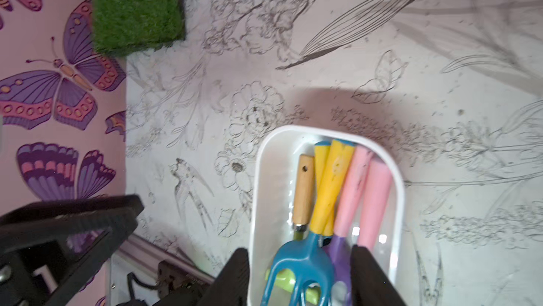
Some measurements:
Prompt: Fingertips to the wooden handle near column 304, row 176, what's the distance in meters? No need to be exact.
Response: 0.22

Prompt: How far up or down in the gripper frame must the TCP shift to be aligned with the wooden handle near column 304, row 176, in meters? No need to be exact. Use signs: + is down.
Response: 0.11

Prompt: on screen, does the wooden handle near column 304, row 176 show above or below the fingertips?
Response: above

